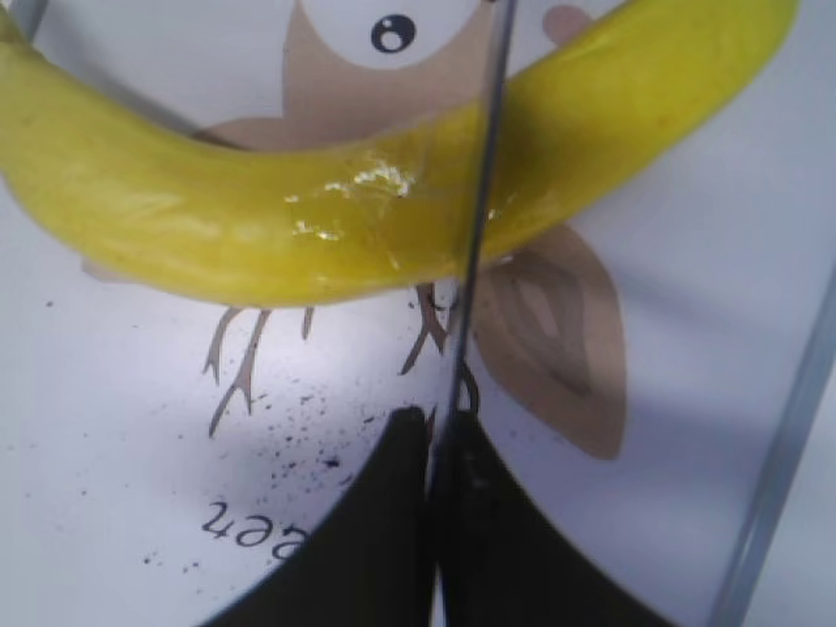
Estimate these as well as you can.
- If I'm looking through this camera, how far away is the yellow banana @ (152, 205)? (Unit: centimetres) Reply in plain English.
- Approximately 12.3 cm.
